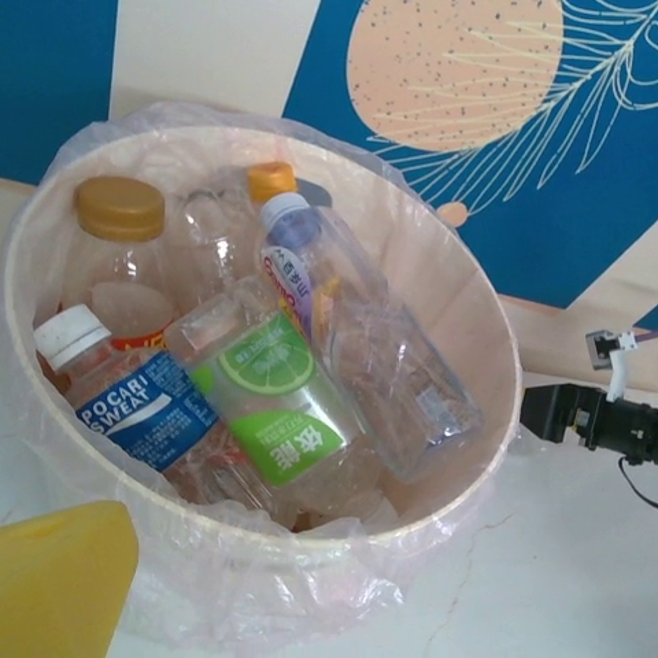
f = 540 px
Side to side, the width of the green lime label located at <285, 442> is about 1.5in.
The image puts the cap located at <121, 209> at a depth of 10.4in.
